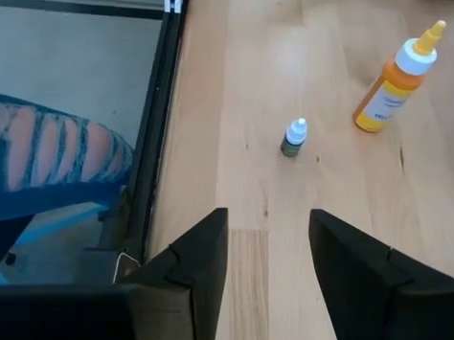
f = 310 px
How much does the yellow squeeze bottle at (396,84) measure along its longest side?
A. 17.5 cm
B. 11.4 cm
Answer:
B
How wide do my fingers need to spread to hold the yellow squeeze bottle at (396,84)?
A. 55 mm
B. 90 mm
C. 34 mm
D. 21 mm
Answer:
C
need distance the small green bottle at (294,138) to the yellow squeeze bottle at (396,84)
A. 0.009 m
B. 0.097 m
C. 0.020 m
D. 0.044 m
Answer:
B
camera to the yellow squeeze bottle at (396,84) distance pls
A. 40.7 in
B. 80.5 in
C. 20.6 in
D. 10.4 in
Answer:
D
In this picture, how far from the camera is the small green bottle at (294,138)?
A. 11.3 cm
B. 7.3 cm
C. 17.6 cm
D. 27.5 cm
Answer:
D
